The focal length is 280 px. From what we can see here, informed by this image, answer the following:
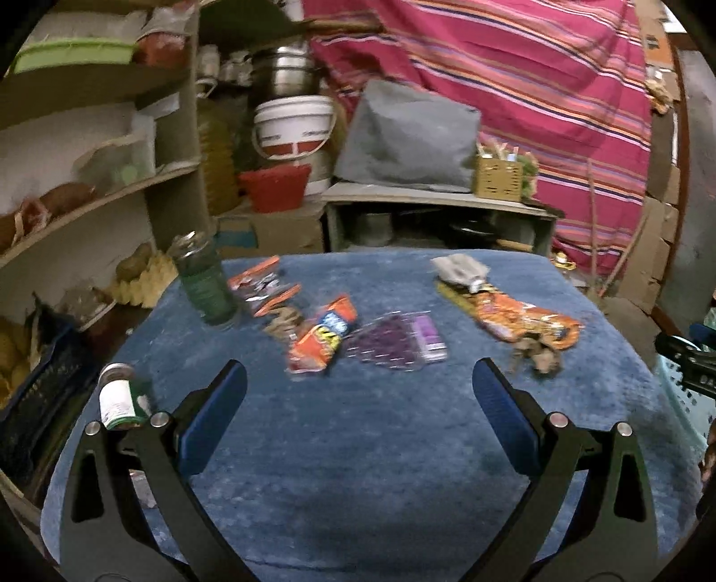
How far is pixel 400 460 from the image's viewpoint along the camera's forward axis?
7.18 inches

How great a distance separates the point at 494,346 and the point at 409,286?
0.155 metres

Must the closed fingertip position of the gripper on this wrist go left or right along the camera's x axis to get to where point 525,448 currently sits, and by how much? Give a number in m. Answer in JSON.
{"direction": "right", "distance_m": 0.050}

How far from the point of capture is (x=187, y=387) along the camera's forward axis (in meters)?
0.240

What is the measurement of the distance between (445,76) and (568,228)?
3.071 feet

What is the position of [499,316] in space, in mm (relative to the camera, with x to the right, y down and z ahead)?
(171, 37, 304)

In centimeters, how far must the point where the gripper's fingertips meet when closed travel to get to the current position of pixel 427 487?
12.8

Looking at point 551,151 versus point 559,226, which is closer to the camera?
point 551,151

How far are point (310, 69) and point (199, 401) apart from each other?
1.085 m

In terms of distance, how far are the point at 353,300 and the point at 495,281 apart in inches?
8.87

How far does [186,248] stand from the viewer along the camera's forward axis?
258mm

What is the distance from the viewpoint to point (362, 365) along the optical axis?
277 millimetres

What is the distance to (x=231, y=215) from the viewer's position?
2.436ft

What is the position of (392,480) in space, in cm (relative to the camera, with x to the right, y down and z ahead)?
(2.5, 14.5, 16.7)

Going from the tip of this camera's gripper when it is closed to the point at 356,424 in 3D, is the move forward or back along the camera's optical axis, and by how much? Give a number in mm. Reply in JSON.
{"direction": "forward", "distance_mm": 85}

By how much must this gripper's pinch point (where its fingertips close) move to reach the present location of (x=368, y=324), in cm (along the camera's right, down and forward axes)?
(1.3, 1.1, 19.1)

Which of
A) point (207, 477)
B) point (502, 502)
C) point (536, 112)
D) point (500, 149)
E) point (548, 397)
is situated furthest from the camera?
point (536, 112)

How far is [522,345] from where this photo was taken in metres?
0.240

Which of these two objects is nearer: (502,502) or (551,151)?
(502,502)

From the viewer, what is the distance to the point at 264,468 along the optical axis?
0.574 feet

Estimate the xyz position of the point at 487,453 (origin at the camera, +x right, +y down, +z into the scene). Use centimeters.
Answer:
(10.5, 13.6, 17.6)

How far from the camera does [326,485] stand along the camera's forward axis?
165 millimetres

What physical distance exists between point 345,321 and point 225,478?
206 millimetres

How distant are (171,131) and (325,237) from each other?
0.595 m

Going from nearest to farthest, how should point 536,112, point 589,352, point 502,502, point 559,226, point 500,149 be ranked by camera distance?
1. point 502,502
2. point 589,352
3. point 500,149
4. point 536,112
5. point 559,226

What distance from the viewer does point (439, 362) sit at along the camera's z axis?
273mm
